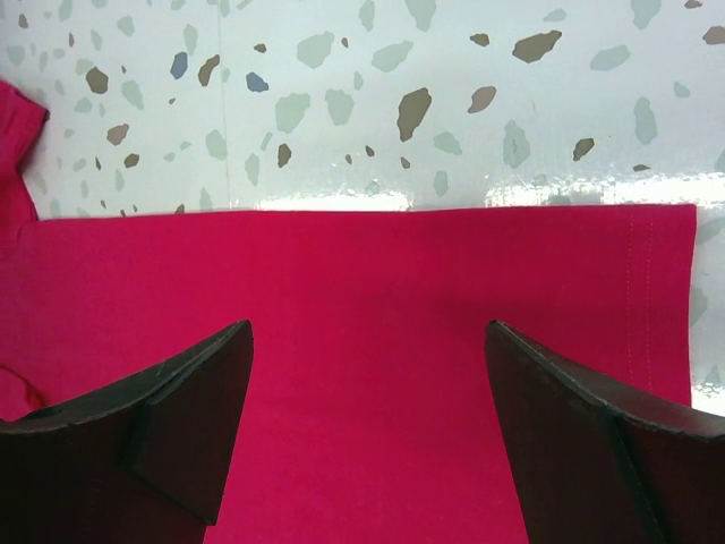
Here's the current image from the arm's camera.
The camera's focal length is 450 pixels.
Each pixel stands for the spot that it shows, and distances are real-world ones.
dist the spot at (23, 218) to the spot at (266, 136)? 22.2 cm
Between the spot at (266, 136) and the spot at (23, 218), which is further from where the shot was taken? the spot at (23, 218)
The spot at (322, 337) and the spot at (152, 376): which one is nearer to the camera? the spot at (152, 376)
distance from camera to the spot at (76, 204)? 30.6 cm
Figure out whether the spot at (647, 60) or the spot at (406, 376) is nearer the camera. the spot at (647, 60)
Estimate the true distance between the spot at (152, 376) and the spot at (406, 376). 14.9 cm
